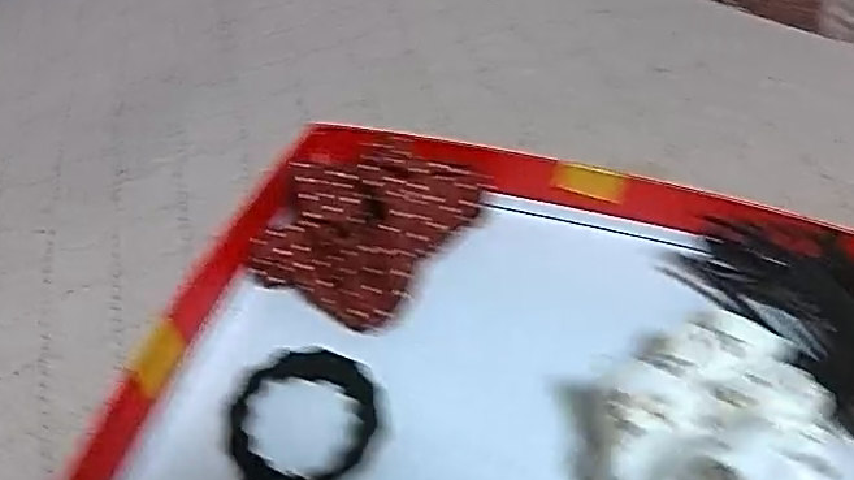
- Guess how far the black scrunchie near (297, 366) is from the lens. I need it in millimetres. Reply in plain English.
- The camera is 273 millimetres from the black scrunchie near (297, 366).
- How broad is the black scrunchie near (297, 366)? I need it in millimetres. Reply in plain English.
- roughly 54 millimetres
